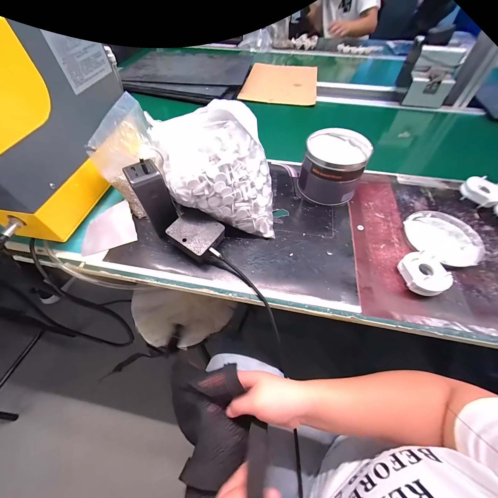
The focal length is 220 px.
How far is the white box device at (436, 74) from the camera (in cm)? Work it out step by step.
Opposite edges: (439, 45), (413, 107)
Actual span ≈ 21.9 cm
Apparent span = sqrt((439 - 413)^2 + (107 - 45)^2) = 67 px
Depth = focal length * actual span / apparent span = 220 * 21.9 / 67 = 71.9 cm
